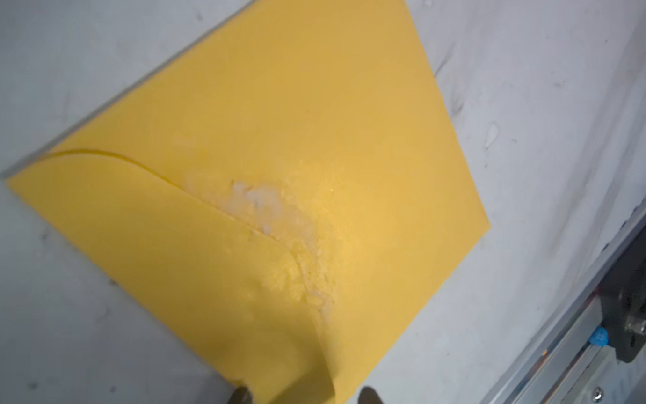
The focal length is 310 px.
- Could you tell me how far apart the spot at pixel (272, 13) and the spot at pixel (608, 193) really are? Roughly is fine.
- 20 cm.
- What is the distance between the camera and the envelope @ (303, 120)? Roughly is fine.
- 9 cm.
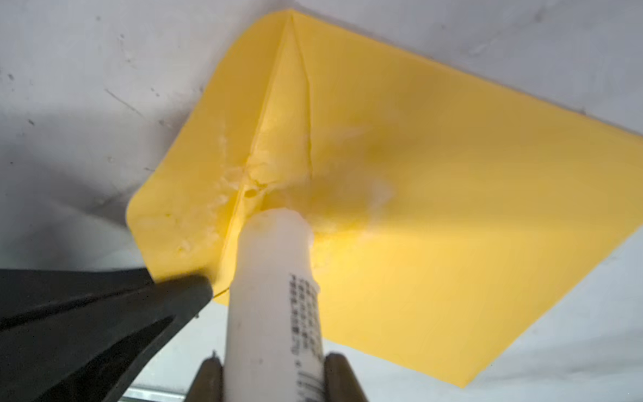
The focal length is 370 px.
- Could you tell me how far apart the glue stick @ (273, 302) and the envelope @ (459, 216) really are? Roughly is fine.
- 6 cm.
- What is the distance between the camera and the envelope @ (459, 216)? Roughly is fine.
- 12 cm.
